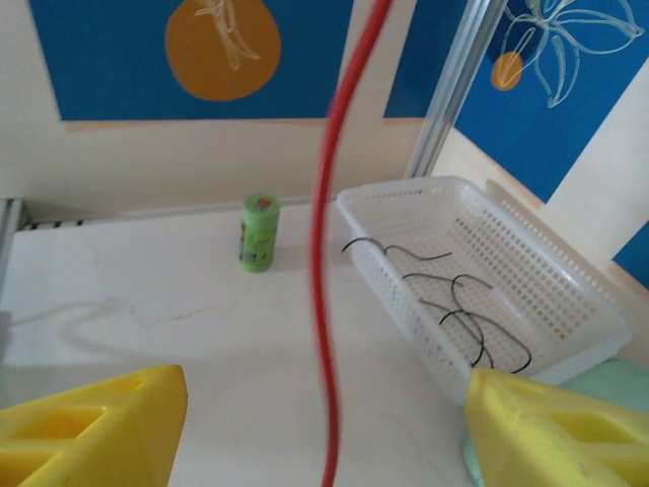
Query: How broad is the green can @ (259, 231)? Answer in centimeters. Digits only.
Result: 4.7
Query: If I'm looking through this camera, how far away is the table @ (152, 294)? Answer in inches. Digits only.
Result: 20.4
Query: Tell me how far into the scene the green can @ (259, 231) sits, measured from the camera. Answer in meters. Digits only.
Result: 0.526
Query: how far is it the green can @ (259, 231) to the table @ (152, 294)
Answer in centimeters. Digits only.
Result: 16.1
